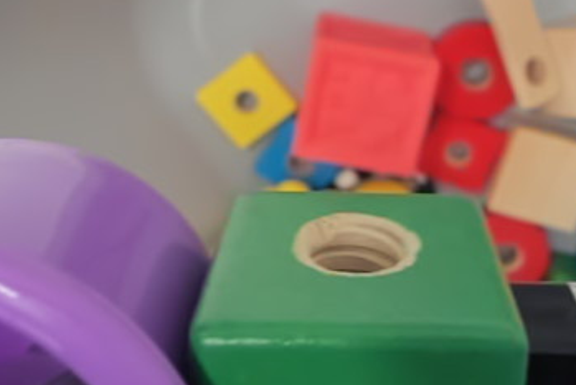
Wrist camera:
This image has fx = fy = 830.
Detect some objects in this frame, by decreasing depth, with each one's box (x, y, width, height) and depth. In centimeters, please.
- blue wooden block: [254, 117, 86, 71], 41.0 cm
- yellow square nut: [196, 53, 101, 96], 40.5 cm
- red wooden cube: [292, 13, 147, 162], 35.9 cm

